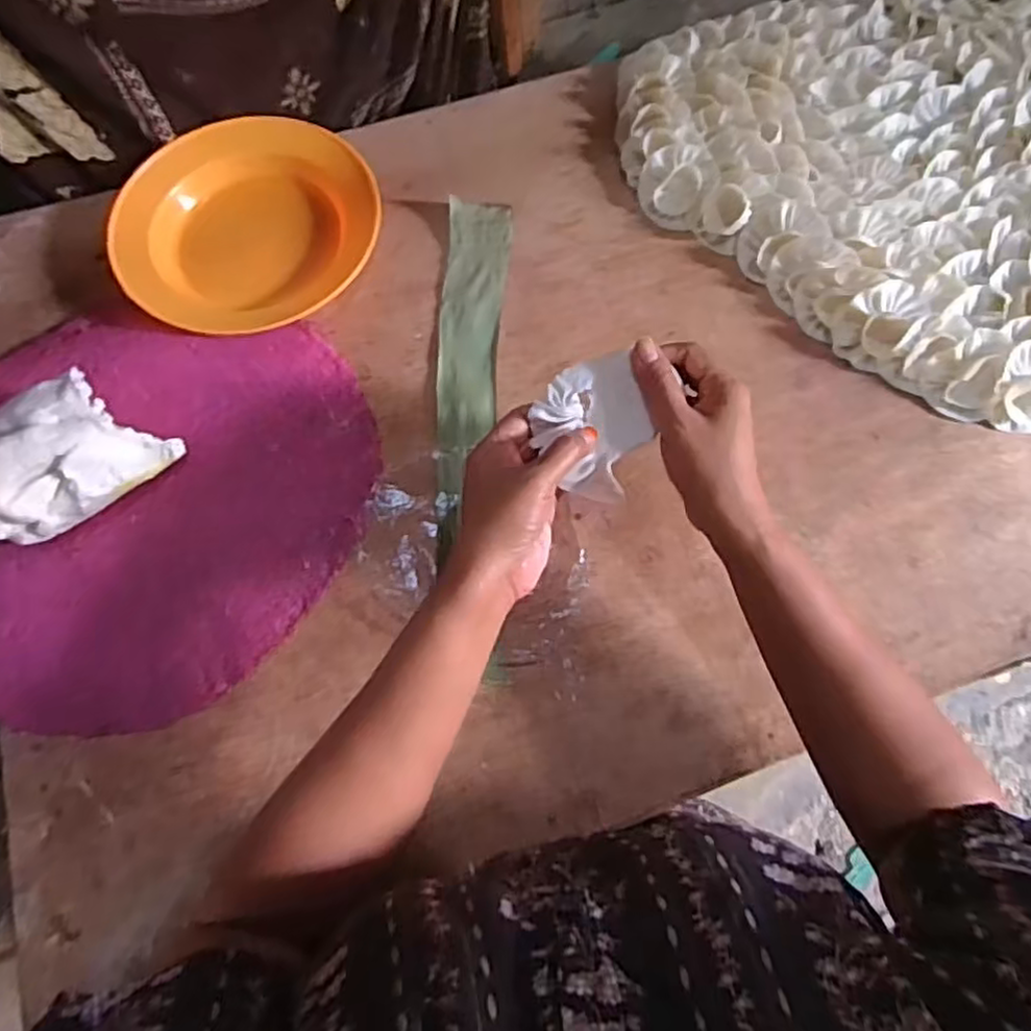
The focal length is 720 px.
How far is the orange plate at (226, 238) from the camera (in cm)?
62.7
